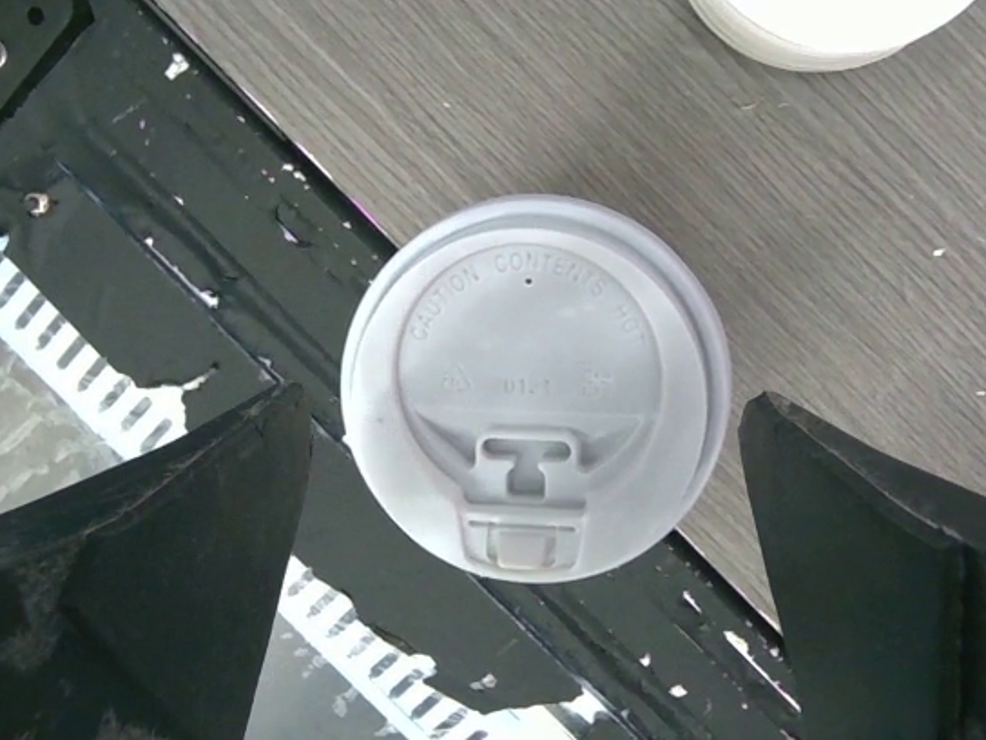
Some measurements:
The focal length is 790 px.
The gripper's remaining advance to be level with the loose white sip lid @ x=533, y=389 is 1 cm.
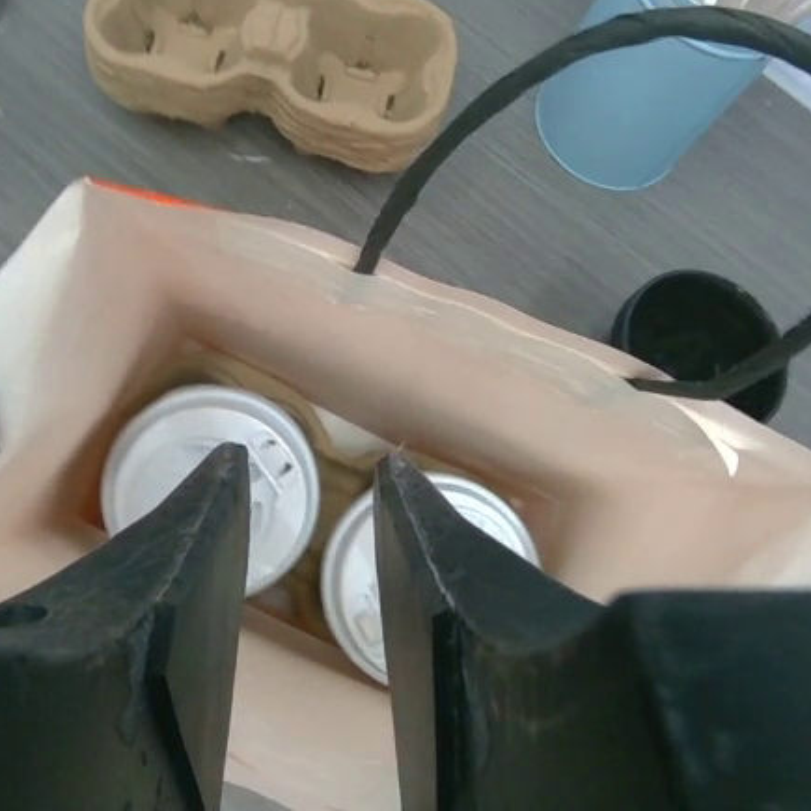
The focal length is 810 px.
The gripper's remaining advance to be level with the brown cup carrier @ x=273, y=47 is 35 cm.
